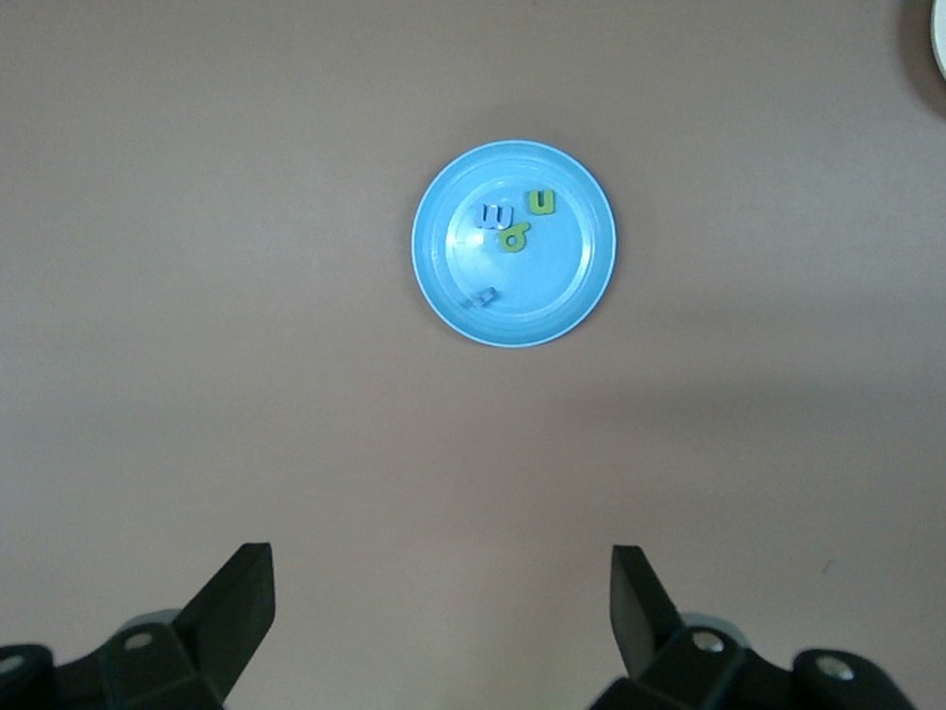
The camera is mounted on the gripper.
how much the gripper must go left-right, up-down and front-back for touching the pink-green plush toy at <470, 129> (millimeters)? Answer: Not in the image.
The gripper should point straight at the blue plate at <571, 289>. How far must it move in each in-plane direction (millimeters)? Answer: right by 103, up by 98
